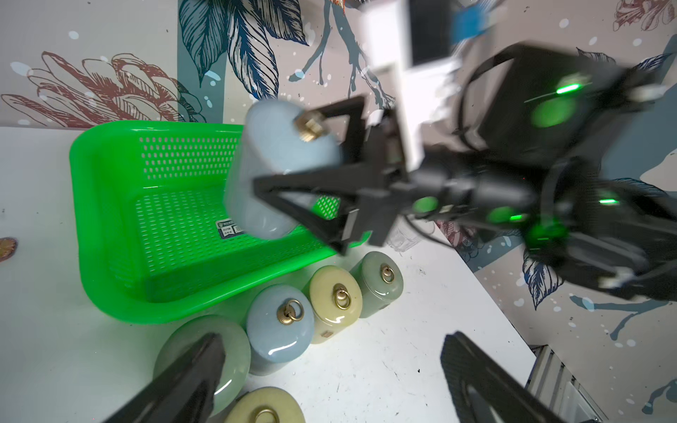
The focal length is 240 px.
Side of the bright green basket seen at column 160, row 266 with respect to the end effector: left or right? Format: JSON
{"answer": "left"}
What forward distance along the gripper's axis separates the fingertips from the bright green basket, in meters? Format: JSON
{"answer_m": 0.191}
